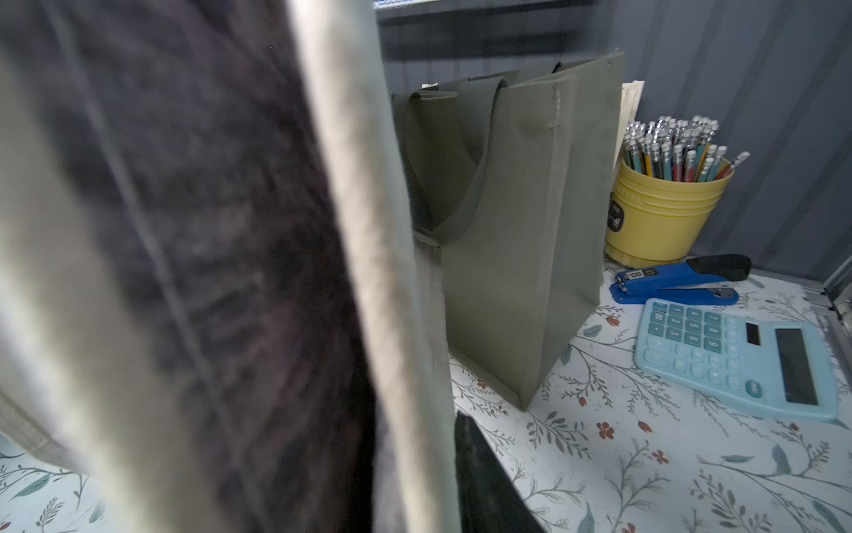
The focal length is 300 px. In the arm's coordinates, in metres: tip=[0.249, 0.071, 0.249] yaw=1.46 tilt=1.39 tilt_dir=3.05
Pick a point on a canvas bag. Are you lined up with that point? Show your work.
Canvas bag: at (507, 137)
Going straight down, the gripper lands: below the picture
Error right in the picture ≈ 0.077 m
Error up in the picture ≈ 0.208 m
Picture right, in the arm's axes = (cos(yaw), sin(yaw)) = (cos(1.46), sin(1.46)) = (0.111, 0.994)
Picture up, in the arm's axes = (-sin(yaw), cos(yaw)) = (-0.994, 0.111)
Move = error right × picture right + error up × picture up = 0.077 × (0.111, 0.994) + 0.208 × (-0.994, 0.111) = (-0.198, 0.100) m
New position = tip + move = (0.249, 0.071) + (-0.198, 0.100) = (0.051, 0.171) m
Distance to move = √((-0.198)² + 0.100²) = 0.222 m
Lined up (within 0.02 m)? 0.222 ≥ 0.02, so no
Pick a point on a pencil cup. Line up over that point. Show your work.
Pencil cup: at (661, 212)
Going straight down, the gripper lands: below the picture
Error right in the picture ≈ 0.305 m
Error up in the picture ≈ 0.296 m
Picture right, in the arm's axes = (cos(yaw), sin(yaw)) = (cos(1.46), sin(1.46)) = (0.111, 0.994)
Picture up, in the arm's axes = (-sin(yaw), cos(yaw)) = (-0.994, 0.111)
Move = error right × picture right + error up × picture up = 0.305 × (0.111, 0.994) + 0.296 × (-0.994, 0.111) = (-0.260, 0.336) m
New position = tip + move = (0.249, 0.071) + (-0.260, 0.336) = (-0.011, 0.407) m
Distance to move = √((-0.260)² + 0.336²) = 0.425 m
Already lined up (within 0.02 m)? 0.425 ≥ 0.02, so no
